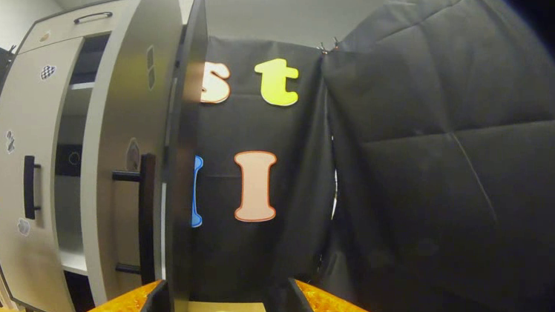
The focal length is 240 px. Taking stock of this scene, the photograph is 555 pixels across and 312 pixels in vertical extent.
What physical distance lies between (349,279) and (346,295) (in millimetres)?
38

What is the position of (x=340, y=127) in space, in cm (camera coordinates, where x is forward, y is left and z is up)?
(45.0, -12.2, 6.5)

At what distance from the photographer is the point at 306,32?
579 mm

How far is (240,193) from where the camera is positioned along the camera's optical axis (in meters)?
0.45

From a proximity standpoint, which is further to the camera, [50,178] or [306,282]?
[306,282]

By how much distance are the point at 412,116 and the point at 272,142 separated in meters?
0.28

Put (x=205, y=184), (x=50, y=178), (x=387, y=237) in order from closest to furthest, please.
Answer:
(x=50, y=178), (x=387, y=237), (x=205, y=184)

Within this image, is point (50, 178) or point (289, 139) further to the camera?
point (289, 139)

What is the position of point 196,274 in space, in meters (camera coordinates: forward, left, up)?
(0.401, 0.153, -0.268)

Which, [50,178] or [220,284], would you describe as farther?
[220,284]

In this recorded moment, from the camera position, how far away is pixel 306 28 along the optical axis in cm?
58.6

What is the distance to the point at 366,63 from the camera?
36.0 cm

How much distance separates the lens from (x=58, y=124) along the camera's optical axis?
6.10 inches

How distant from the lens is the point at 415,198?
272mm

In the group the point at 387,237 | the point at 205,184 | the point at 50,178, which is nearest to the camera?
the point at 50,178

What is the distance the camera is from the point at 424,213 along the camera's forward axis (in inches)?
10.14

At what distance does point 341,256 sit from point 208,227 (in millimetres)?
269

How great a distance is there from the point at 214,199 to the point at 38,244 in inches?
12.79

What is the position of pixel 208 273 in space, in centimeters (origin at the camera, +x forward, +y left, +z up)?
(40.9, 13.0, -26.8)

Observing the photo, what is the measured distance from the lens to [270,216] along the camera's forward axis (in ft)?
1.51

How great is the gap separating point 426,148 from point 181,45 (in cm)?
30.0

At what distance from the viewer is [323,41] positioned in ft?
1.91

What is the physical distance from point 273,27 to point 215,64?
224 mm
